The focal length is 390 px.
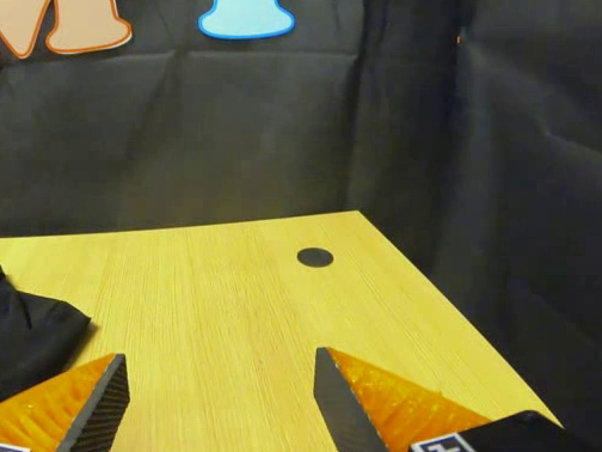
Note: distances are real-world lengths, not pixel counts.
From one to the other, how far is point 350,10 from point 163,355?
72.4cm

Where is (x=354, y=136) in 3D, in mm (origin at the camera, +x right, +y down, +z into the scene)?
(111, -199, 765)

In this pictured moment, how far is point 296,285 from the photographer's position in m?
0.514

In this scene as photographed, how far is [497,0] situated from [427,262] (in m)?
0.748

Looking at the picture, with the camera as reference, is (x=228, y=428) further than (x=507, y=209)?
No

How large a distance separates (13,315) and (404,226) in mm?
812

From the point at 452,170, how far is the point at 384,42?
0.371m

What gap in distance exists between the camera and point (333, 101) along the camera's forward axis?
71.7 cm

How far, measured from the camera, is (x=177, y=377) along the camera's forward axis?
0.337 meters

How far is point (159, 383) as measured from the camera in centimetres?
32.4

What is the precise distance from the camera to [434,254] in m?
0.996

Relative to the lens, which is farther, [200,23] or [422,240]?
[422,240]

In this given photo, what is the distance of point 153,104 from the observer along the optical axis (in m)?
0.604

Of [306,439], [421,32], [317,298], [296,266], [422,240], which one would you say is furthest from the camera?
[422,240]

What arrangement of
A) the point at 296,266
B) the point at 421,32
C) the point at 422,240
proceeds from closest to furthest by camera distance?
the point at 296,266 → the point at 421,32 → the point at 422,240

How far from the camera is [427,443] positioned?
0.079 meters

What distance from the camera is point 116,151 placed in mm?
614

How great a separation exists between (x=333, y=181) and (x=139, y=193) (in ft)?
1.241

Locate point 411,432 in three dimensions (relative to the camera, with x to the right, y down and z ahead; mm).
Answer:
(34, 62, 91)

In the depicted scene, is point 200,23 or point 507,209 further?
point 507,209

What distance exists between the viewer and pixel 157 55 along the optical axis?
0.570 meters

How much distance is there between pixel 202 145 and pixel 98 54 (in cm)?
25.9

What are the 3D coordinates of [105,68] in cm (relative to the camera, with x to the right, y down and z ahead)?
(-31.0, -30.2, 54.7)
